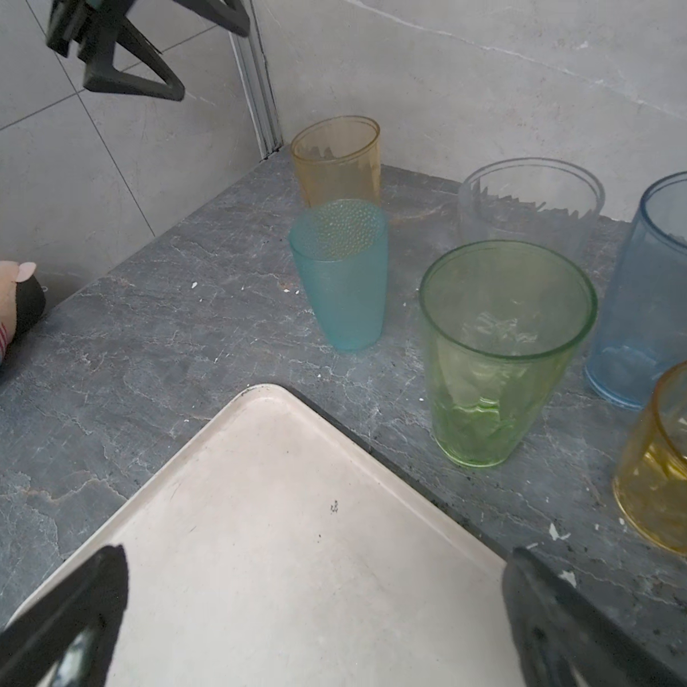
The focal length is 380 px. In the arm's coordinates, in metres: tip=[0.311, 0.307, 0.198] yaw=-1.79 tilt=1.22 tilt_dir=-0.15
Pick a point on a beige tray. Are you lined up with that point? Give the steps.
Beige tray: at (301, 576)
Where the gripper would land if it went straight down: (373, 661)
Error right in the image ≈ -0.045 m
Error up in the image ≈ 0.044 m
Image right, in the arm's axes = (cos(yaw), sin(yaw)) = (cos(-1.79), sin(-1.79)) = (-0.217, -0.976)
Image up, in the arm's axes = (-sin(yaw), cos(yaw)) = (0.976, -0.217)
Move = error right × image right + error up × image up = -0.045 × (-0.217, -0.976) + 0.044 × (0.976, -0.217) = (0.053, 0.034) m
Goal = tip + move = (0.311, 0.307) + (0.053, 0.034) = (0.364, 0.341) m
Distance to move = √(0.053² + 0.034²) = 0.063 m
Lined up (within 0.02 m)? 0.063 ≥ 0.02, so no
